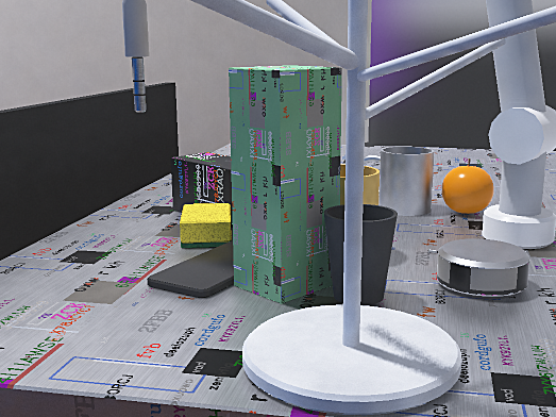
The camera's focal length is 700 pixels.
**Any idea how far the mug at column 405, row 179 is from the plug at column 136, row 42?**
59.6 centimeters

**In this picture, how far from the camera is the plug at column 136, row 42?**
37.9 centimeters

**depth from camera for the box at column 284, row 176**
60.1 centimeters

**What's the range from the camera to the phone at column 198, row 273?**
68.4 centimeters

**What is the depth value of pixel column 240, row 94?**
61.9 centimeters

